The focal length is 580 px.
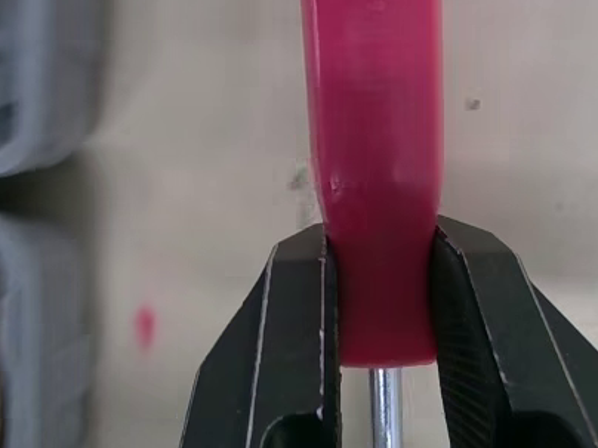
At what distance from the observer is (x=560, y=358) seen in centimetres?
6.3

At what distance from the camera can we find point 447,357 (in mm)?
81

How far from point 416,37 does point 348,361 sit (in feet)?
0.164

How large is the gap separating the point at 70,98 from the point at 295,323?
84mm

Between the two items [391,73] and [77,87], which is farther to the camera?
[77,87]

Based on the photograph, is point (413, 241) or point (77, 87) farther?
point (77, 87)

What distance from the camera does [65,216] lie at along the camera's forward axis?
137 mm

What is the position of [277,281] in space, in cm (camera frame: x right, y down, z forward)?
(-0.3, 0.7, 7.6)

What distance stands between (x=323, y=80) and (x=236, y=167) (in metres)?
0.045

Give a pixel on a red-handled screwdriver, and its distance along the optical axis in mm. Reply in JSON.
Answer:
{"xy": [367, 73], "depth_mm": 84}

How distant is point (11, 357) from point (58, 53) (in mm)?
66

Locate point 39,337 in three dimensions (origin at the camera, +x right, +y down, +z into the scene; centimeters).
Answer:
(-5.5, 2.4, 12.6)

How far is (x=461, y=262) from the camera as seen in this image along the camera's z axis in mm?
77

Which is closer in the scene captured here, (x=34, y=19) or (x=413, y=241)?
(x=413, y=241)

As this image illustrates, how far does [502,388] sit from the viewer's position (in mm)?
60

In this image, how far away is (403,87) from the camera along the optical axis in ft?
0.280

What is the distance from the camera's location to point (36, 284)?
0.413 ft

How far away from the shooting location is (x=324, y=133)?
0.086m
